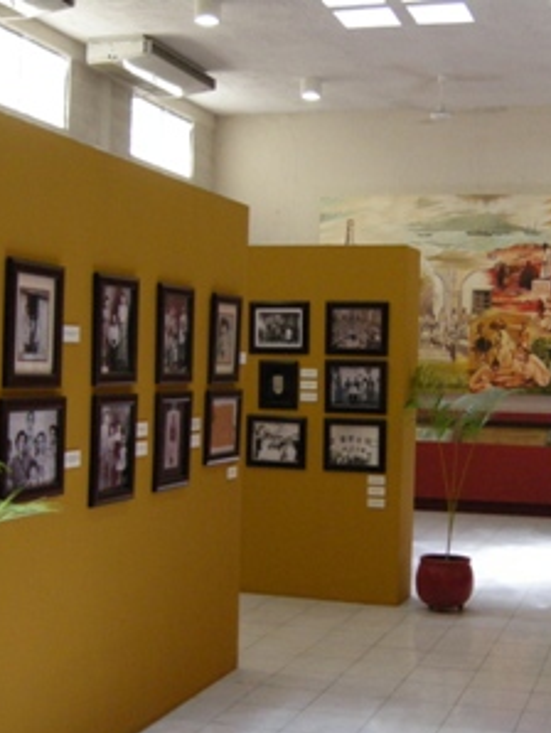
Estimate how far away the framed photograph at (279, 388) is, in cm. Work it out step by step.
Edge pixels: (279, 361), (279, 410)
True span ≈ 33.0 cm
Apparent span = 410 − 361 = 49 px
Focal length ≈ 1110 px
Depth = focal length × true span / apparent span = 1110 × 33.0 / 49 = 747.6 cm
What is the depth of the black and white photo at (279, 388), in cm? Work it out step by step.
Edge pixels: (279, 361), (279, 410)
True span ≈ 33.0 cm
Apparent span = 410 − 361 = 49 px
Depth = focal length × true span / apparent span = 1110 × 33.0 / 49 = 747.6 cm
